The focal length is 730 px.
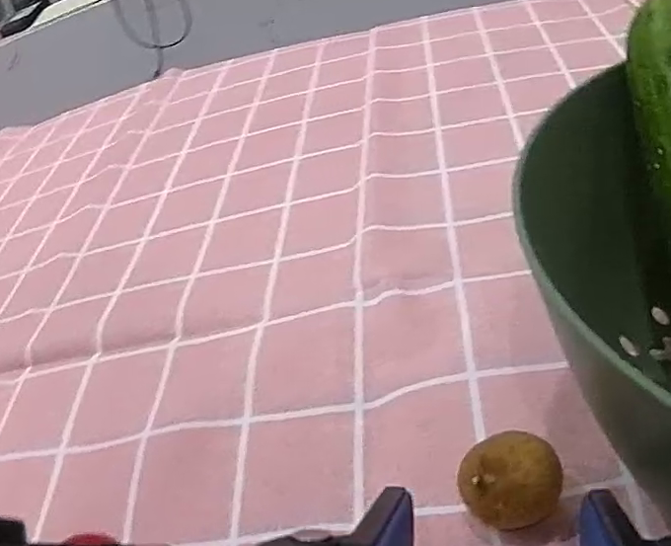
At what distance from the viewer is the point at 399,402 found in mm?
232

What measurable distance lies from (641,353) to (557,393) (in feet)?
0.10

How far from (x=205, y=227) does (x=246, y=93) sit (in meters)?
0.17

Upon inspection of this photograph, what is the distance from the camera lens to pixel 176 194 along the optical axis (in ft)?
1.33

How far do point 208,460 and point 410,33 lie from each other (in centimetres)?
37.5

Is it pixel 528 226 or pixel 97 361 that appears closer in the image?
pixel 528 226

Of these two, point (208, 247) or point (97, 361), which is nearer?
point (97, 361)

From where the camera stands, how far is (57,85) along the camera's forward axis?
5.614 feet

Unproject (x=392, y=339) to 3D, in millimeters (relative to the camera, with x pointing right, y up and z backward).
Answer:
(20, -23, -256)

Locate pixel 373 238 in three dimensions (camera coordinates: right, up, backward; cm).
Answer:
(1.6, 1.4, -30.6)

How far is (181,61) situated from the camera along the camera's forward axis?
1691 millimetres

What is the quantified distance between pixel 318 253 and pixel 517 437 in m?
0.15

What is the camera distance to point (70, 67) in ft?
5.54

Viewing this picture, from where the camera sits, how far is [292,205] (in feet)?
1.16

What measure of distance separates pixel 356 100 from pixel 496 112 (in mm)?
94

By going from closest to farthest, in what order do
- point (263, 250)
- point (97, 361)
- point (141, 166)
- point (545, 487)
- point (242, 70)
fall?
point (545, 487), point (97, 361), point (263, 250), point (141, 166), point (242, 70)

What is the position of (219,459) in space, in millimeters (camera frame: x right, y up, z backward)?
(-39, -60, -235)

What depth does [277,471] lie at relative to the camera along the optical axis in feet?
0.74

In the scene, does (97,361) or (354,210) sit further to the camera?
(354,210)

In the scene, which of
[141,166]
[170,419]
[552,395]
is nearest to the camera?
[552,395]

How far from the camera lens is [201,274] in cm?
32.6

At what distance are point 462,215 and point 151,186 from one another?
0.20 meters

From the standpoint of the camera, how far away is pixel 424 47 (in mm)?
482
